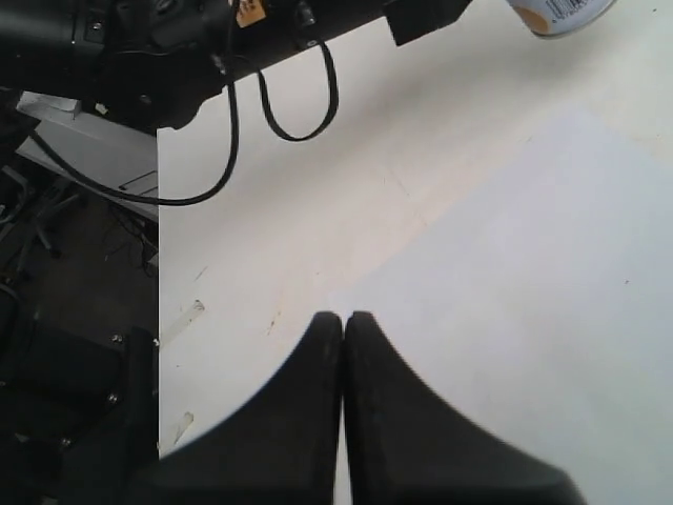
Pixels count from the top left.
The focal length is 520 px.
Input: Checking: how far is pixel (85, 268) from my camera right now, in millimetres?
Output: About 3247 mm.
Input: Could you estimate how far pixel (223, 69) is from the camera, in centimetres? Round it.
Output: About 33 cm.
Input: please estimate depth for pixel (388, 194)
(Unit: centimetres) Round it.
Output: About 42 cm.
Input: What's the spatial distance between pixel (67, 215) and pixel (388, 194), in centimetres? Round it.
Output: About 424 cm.
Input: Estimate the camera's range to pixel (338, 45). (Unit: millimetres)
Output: About 608 mm.
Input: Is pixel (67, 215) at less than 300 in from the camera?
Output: Yep.
